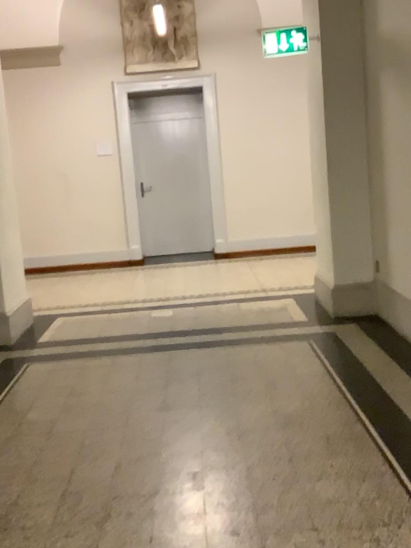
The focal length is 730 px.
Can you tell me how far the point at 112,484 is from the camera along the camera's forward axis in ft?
10.5

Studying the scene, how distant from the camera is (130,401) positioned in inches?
169

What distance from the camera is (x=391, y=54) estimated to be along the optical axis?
4776 mm

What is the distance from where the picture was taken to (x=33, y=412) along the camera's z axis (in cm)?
421

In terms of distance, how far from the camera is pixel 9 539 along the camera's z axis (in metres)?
2.81

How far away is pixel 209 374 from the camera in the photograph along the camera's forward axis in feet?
15.5

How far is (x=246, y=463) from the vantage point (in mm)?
3342

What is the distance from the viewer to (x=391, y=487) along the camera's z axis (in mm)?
3013

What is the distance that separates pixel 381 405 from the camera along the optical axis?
394 cm
